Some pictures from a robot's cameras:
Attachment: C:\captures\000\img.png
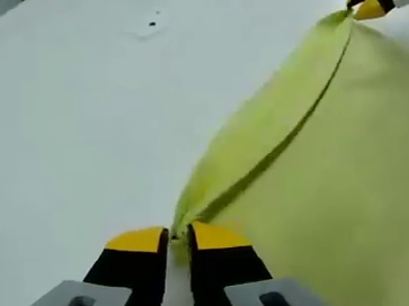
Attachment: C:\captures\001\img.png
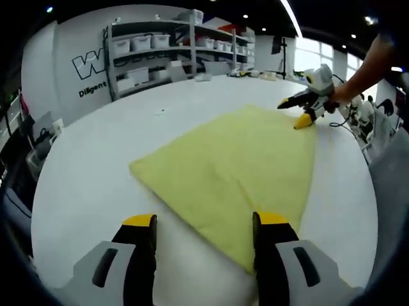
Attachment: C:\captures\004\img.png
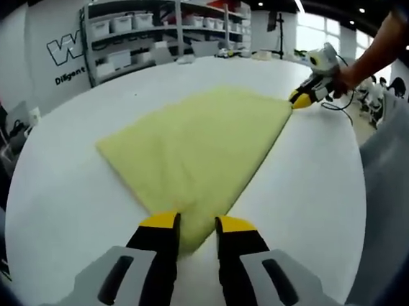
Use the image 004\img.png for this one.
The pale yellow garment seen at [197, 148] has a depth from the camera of 21 cm.
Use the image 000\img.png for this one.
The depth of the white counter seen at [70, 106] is 21 cm.
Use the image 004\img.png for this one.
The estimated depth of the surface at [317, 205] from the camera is 13 cm.
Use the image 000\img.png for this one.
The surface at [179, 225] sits 14 cm from the camera.
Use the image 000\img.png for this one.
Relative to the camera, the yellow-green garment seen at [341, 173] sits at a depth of 15 cm.
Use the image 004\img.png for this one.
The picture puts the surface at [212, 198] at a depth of 14 cm.
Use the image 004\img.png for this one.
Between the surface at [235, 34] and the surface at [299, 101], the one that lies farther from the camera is the surface at [235, 34].
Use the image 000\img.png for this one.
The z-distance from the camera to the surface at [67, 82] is 23 cm.
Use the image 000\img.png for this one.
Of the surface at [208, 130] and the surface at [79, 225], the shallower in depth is the surface at [79, 225].
